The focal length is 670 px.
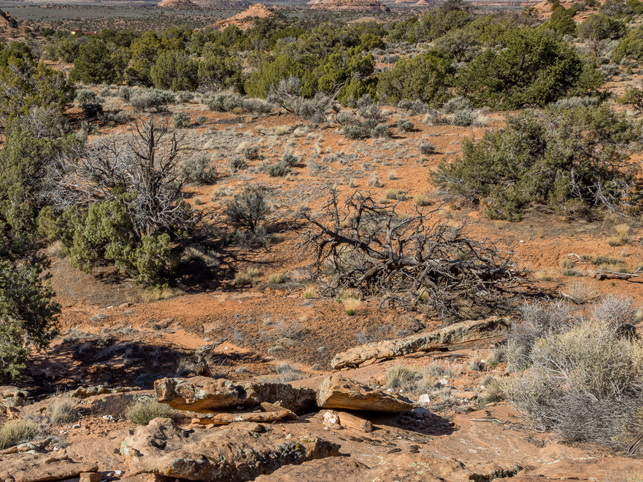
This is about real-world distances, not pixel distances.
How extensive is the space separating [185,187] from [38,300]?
9.55 meters

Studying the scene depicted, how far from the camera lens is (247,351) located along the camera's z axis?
11.9 meters

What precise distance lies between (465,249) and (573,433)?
272 inches

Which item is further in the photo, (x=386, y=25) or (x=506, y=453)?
(x=386, y=25)

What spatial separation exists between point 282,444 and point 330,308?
7279mm

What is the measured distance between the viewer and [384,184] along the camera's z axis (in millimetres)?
19641

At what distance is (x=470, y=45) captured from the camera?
4089 cm

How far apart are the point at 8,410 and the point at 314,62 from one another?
3231cm

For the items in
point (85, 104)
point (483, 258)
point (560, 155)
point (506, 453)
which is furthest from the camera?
point (85, 104)

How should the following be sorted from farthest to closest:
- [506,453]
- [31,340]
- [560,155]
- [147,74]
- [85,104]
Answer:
[147,74] → [85,104] → [560,155] → [31,340] → [506,453]

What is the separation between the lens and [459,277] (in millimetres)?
13719

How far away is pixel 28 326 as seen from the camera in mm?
9838

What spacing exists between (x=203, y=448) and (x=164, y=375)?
5297 millimetres

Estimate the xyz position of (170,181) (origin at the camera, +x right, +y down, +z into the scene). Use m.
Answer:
(-3.68, -1.42, 15.67)

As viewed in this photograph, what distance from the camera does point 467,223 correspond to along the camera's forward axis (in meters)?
17.5

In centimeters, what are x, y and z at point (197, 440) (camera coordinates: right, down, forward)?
(-120, 191, 619)

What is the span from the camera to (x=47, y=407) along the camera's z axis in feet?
26.0

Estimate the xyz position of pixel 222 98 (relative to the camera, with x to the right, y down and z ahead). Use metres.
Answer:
(-4.29, -5.97, 27.97)

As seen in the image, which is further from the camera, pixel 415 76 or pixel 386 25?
pixel 386 25

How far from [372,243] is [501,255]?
3.08 meters

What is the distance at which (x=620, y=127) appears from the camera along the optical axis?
1889cm

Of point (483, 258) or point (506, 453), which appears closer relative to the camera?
point (506, 453)

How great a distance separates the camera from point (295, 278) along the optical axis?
48.8ft
